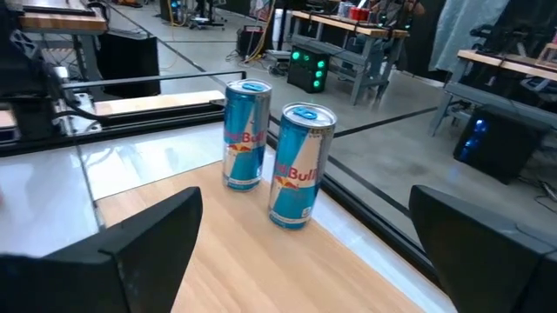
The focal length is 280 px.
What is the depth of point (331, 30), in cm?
376.6
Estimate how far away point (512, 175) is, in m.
2.15
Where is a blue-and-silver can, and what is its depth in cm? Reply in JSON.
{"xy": [308, 121], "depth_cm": 26.4}
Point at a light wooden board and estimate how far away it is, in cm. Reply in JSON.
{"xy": [335, 22], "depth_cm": 325.1}
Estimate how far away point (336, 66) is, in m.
3.78
